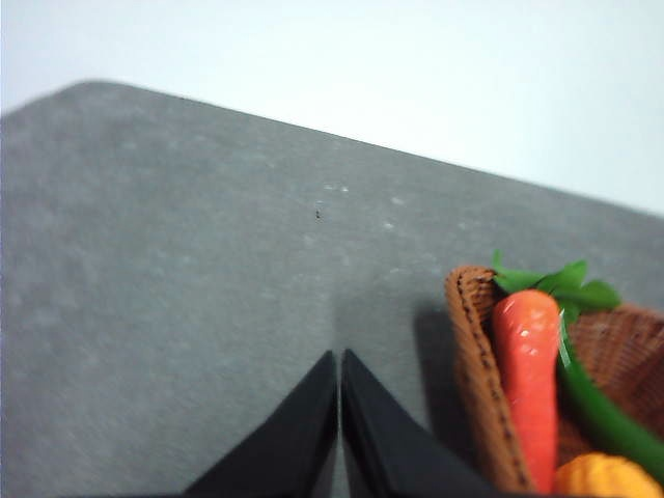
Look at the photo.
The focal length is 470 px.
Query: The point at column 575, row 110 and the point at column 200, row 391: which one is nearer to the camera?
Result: The point at column 200, row 391
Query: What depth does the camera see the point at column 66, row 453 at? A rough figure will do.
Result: About 22 cm
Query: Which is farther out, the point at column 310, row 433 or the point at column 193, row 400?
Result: The point at column 193, row 400
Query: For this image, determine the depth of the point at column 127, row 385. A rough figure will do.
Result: About 26 cm
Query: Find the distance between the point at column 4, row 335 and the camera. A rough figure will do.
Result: About 27 cm
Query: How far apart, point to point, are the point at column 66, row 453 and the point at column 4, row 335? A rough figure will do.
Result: About 9 cm
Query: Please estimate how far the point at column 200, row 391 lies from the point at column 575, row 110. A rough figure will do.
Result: About 69 cm
